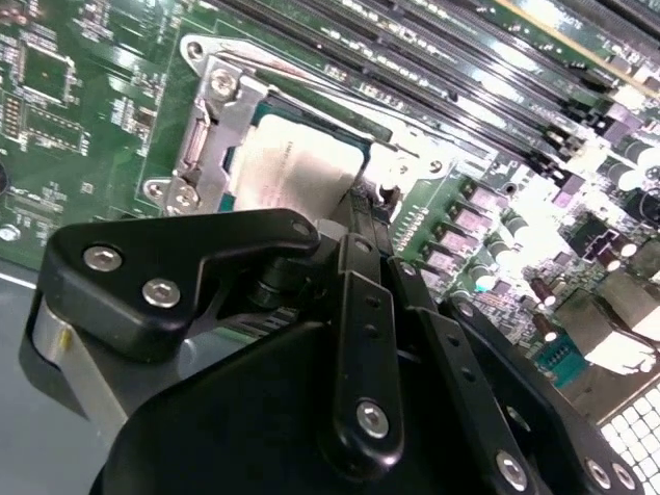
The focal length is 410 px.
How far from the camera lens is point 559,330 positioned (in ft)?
0.653

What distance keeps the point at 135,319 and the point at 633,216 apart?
18.4 cm

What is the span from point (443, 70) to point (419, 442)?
0.116 meters

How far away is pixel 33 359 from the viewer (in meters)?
0.078

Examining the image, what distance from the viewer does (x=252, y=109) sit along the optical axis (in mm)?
139

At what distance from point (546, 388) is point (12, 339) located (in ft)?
0.610

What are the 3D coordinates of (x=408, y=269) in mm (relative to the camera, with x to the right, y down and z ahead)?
(23, 7, 122)

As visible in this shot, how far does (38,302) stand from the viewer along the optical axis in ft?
0.238

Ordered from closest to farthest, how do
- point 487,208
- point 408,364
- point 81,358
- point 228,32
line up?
point 81,358, point 408,364, point 228,32, point 487,208

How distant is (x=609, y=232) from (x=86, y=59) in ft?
0.664

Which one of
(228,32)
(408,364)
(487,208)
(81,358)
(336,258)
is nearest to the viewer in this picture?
(81,358)

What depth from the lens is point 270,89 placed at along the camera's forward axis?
0.452 feet

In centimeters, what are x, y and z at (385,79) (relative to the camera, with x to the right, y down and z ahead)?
(1.9, -5.7, 13.9)

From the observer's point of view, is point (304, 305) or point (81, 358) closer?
point (81, 358)

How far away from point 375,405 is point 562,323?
158 mm

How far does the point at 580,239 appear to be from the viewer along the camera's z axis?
168 millimetres

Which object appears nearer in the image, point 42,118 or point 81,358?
point 81,358

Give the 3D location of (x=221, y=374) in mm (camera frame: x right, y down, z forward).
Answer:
(-17, 21, 66)

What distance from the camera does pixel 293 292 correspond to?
10.9 cm

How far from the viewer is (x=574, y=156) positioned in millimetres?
140

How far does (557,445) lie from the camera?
0.272 ft

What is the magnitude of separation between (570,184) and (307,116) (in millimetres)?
93

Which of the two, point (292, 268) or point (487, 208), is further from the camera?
point (487, 208)
